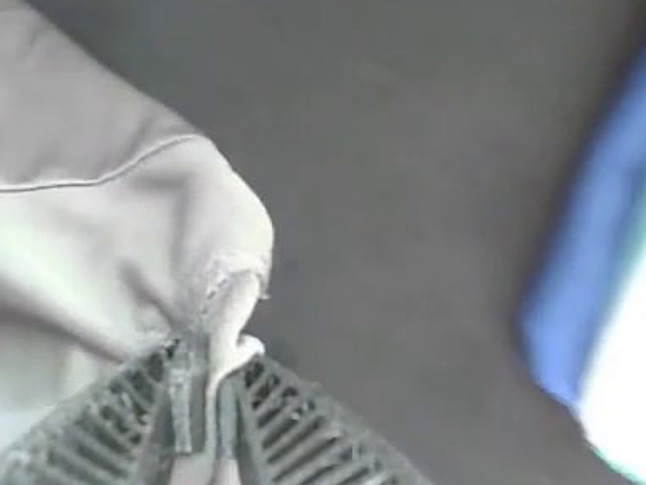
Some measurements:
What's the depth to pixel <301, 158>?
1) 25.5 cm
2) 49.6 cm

1

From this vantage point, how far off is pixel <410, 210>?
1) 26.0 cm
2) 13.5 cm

1

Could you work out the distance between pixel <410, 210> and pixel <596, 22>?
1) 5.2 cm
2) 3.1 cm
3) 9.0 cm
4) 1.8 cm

3

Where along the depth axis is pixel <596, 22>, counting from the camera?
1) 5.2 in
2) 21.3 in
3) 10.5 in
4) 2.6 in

3

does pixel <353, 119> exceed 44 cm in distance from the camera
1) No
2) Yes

1

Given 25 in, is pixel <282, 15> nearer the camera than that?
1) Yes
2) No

1

